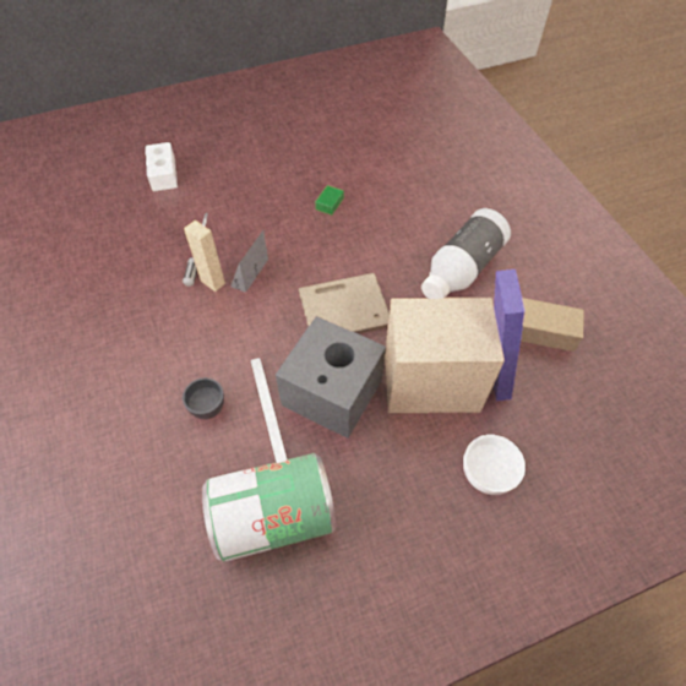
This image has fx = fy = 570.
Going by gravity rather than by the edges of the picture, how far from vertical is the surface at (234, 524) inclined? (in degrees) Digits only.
59
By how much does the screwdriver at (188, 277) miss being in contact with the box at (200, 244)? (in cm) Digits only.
0.6
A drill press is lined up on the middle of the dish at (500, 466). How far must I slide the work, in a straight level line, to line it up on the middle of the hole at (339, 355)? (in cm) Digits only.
18.3
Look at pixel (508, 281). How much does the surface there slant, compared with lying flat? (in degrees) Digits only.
10
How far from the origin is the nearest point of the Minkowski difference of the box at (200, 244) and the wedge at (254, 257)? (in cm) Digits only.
0.9
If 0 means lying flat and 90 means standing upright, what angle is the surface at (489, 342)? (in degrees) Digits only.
0
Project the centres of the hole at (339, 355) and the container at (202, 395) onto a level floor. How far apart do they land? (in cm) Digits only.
14.8
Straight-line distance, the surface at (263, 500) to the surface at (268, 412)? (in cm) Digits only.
13.7
